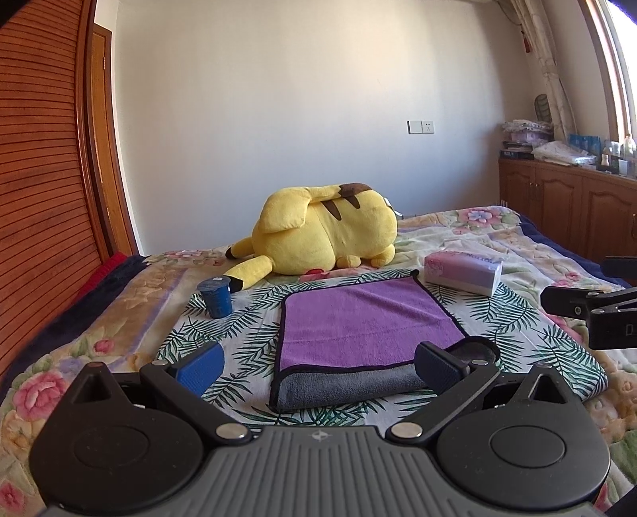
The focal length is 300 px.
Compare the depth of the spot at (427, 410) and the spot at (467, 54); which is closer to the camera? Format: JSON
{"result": "spot at (427, 410)"}
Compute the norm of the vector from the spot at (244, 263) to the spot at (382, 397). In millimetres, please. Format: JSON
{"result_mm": 462}
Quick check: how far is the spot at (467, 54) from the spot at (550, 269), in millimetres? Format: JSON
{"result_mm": 1616}
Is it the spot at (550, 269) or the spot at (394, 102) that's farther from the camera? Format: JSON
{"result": "spot at (394, 102)"}
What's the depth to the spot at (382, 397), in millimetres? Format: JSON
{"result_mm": 318}
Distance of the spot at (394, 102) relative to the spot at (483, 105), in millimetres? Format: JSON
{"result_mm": 620}
